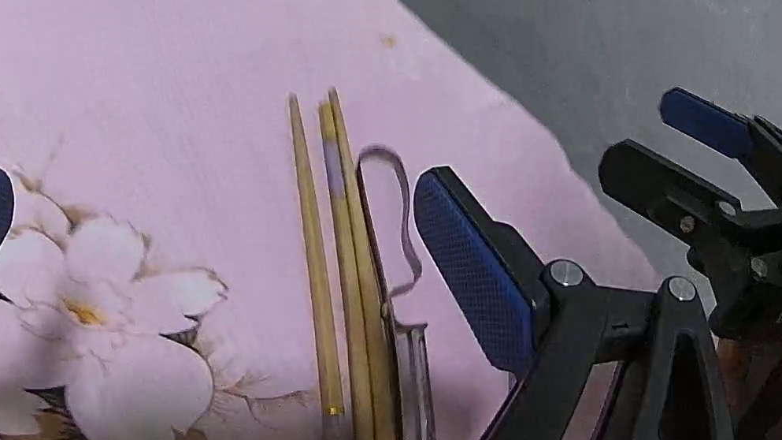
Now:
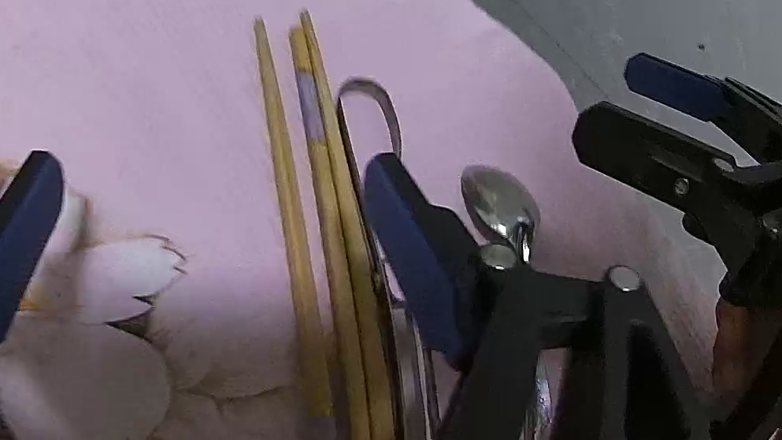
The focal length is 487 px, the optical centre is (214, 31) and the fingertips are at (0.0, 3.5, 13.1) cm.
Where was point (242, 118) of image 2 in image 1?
[277, 179]
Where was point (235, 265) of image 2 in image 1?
[267, 295]
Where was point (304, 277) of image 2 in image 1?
[324, 308]
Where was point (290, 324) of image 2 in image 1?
[311, 344]
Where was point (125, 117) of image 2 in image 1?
[179, 173]
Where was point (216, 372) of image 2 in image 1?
[249, 377]
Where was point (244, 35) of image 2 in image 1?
[280, 109]
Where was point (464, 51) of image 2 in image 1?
[471, 124]
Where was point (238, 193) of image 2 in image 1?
[271, 238]
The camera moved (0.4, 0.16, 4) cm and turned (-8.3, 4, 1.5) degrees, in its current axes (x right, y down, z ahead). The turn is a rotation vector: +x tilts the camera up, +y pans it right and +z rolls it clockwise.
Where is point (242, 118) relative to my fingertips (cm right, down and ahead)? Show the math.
In image 1: (277, 179)
Lens distortion: too large to triangulate
Depth ≈ 18.5 cm
Right of the camera = (x - centre x) × depth / focal length = (242 - 214) × 18.5 / 487 = 1.1 cm
Down from the camera = (y - centre y) × depth / focal length = (118 - 31) × 18.5 / 487 = 3.3 cm
From the fingertips = (right, down, depth) - fingertips = (1.1, 3.3, 18.5) - (0.0, 3.5, 13.1) = (1.1, -0.2, 5.4) cm
Is that point where the fingertips would close? no
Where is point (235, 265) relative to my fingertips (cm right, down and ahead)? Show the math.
In image 1: (267, 295)
Lens distortion: too large to triangulate
Depth ≈ 14.1 cm
Right of the camera ≈ 0.7 cm
Down from the camera ≈ 7.4 cm
From the fingertips = (right, down, depth) - fingertips = (0.7, 7.4, 14.1) - (0.0, 3.5, 13.1) = (0.7, 3.9, 1.0) cm
Is that point where the fingertips would close? no
